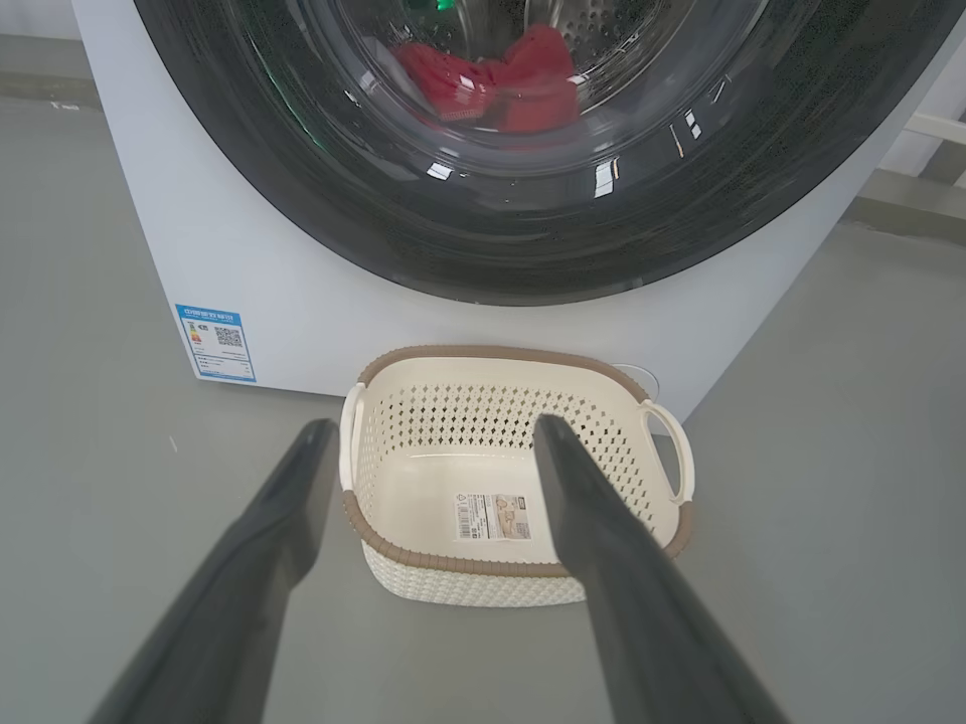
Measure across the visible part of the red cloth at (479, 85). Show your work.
Physical size: about 12.5 cm
Edge pixels: (424, 94), (573, 72)
Apparent size = sqrt((573 - 424)^2 + (94 - 72)^2) = 151 px
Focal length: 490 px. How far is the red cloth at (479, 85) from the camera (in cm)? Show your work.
Distance from the camera = focal length * physical size / apparent size = 490 * 12.5 / 151 = 40.6 cm
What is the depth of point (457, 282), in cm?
41.2
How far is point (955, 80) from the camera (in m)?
1.090
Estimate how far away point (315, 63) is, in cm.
33.3
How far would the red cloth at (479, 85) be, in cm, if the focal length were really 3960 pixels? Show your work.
Distance from the camera = focal length * physical size / apparent size = 3960 * 12.5 / 151 = 327.8 cm
